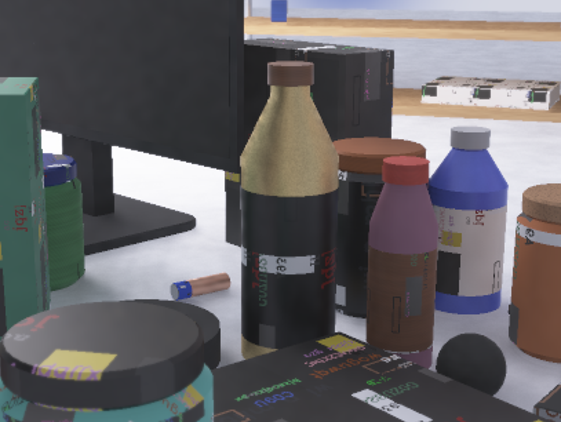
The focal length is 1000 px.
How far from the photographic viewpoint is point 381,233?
25.57 inches

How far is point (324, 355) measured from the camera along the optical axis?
0.629 m

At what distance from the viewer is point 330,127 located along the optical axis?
2.725ft

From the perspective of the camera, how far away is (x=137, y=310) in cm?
40.7

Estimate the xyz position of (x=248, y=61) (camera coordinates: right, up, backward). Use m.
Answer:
(-0.028, 0.134, -0.898)

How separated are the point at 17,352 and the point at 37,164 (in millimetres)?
376

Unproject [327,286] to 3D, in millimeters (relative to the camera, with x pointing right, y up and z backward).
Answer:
(31, -50, -668)

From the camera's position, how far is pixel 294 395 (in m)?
0.571

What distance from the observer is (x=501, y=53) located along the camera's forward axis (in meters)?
2.841

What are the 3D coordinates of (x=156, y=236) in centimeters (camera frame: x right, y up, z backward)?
(-12.1, -2.5, -97.5)

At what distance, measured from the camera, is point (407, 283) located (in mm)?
650

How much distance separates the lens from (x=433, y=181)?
0.776 metres

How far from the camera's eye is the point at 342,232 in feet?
2.474
